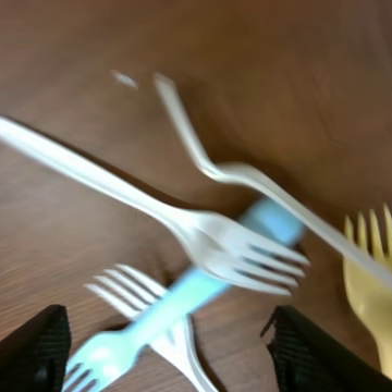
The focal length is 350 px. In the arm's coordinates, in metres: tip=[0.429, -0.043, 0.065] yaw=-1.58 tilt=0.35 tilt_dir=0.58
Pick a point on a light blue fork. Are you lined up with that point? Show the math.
Light blue fork: at (184, 305)
Going straight down, the gripper lands at: (201, 247)
Offset right in the picture ~ -0.007 m
Offset up in the picture ~ -0.030 m
Picture right, in the arm's axes = (cos(yaw), sin(yaw)) = (cos(-1.58), sin(-1.58)) = (-0.009, -1.000)
Picture up, in the arm's axes = (-sin(yaw), cos(yaw)) = (1.000, -0.009)
Move = offset right * picture right + offset up * picture up = -0.007 * (-0.009, -1.000) + (-0.030) * (1.000, -0.009) = (-0.030, 0.007) m
Target = tip + move = (0.429, -0.043) + (-0.030, 0.007) = (0.399, -0.036) m
Length of the move = sqrt((-0.030)**2 + 0.007**2) = 0.031 m
Lined up (within 0.02 m)? 0.031 >= 0.02, so no
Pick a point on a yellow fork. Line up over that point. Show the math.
Yellow fork: at (380, 288)
Going straight down, the gripper lands at: (201, 247)
Offset right in the picture ~ 0.079 m
Offset up in the picture ~ -0.014 m
Picture right, in the arm's axes = (cos(yaw), sin(yaw)) = (cos(-1.58), sin(-1.58)) = (-0.009, -1.000)
Picture up, in the arm's axes = (-sin(yaw), cos(yaw)) = (1.000, -0.009)
Move = offset right * picture right + offset up * picture up = 0.079 * (-0.009, -1.000) + (-0.014) * (1.000, -0.009) = (-0.015, -0.079) m
Target = tip + move = (0.429, -0.043) + (-0.015, -0.079) = (0.414, -0.122) m
Length of the move = sqrt((-0.015)**2 + (-0.079)**2) = 0.080 m
Lined up already (within 0.02 m)? 0.080 >= 0.02, so no
